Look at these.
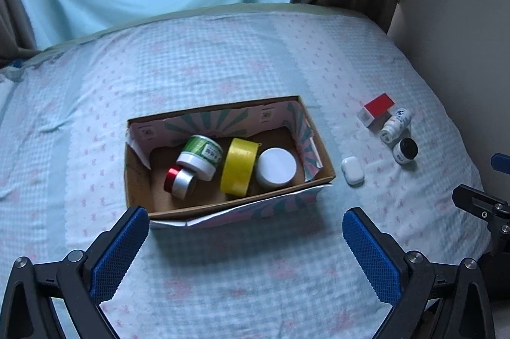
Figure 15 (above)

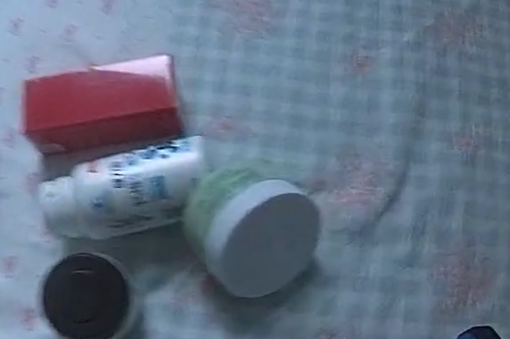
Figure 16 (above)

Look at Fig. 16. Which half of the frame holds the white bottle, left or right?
Left
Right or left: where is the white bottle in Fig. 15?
Right
